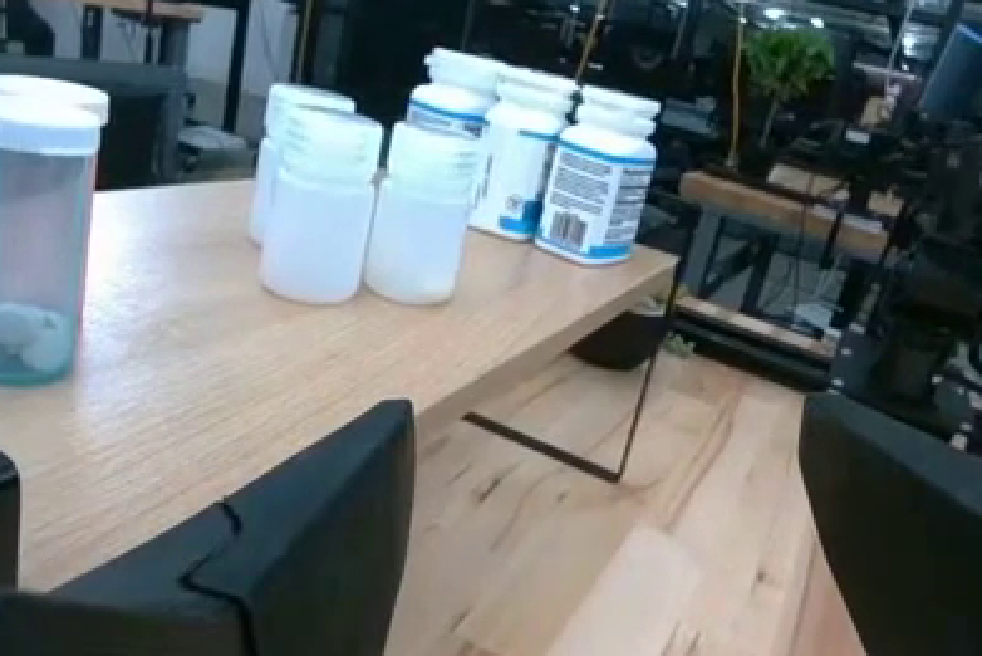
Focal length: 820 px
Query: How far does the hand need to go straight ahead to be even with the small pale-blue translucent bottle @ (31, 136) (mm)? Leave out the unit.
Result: 67
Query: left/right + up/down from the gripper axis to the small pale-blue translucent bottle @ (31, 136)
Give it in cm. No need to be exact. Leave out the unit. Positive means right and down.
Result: [-11, -3]
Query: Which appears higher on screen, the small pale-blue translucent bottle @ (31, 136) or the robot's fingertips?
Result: the small pale-blue translucent bottle @ (31, 136)
